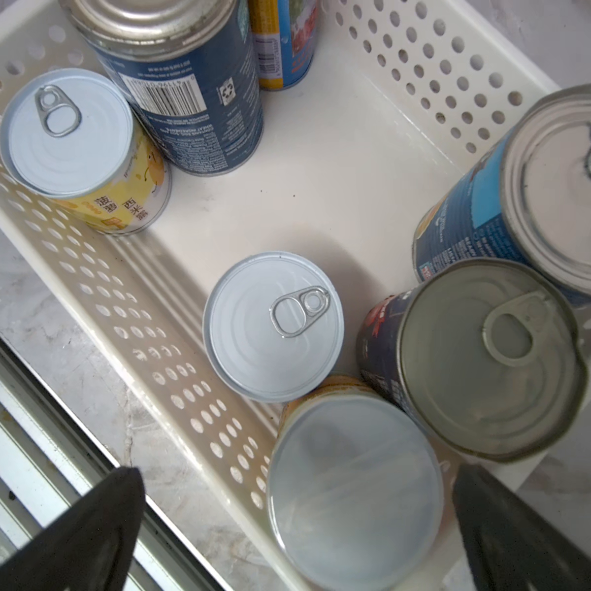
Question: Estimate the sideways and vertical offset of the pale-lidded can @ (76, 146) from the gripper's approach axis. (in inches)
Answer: It's 5.1 inches to the left and 2.9 inches up in the gripper's frame.

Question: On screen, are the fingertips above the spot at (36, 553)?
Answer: Yes.

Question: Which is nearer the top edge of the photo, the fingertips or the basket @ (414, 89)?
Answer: The basket @ (414, 89) is closer to the top edge than the fingertips.

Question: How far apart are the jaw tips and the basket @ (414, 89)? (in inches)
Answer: About 9.8 inches straight-line.

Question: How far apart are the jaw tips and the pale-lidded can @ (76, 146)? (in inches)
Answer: About 8.0 inches straight-line.

